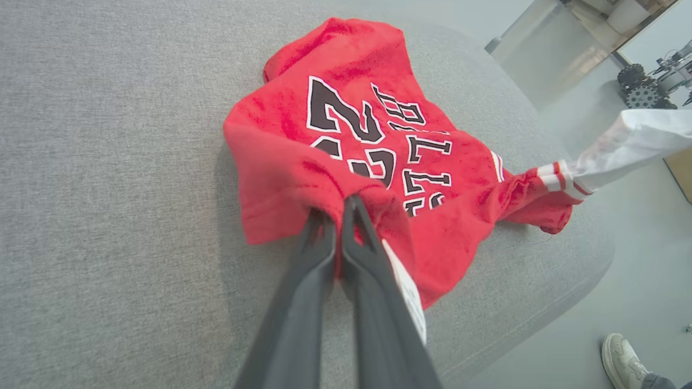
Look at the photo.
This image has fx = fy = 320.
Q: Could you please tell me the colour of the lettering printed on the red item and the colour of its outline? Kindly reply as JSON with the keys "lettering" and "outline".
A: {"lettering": "black", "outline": "white"}
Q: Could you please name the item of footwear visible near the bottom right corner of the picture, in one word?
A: Shoe
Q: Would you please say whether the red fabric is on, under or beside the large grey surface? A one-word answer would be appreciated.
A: On
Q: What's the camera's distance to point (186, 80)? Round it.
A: Around 24 centimetres.
